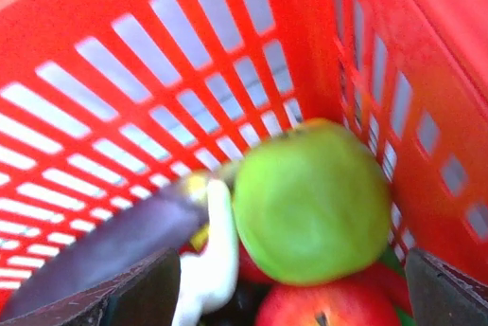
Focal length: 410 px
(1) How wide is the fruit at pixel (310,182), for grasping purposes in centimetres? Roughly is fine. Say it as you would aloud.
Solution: seven centimetres
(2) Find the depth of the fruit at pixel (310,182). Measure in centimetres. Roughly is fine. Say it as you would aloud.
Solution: seventeen centimetres
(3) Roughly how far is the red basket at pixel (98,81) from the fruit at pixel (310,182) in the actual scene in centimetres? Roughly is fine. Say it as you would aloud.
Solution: nine centimetres
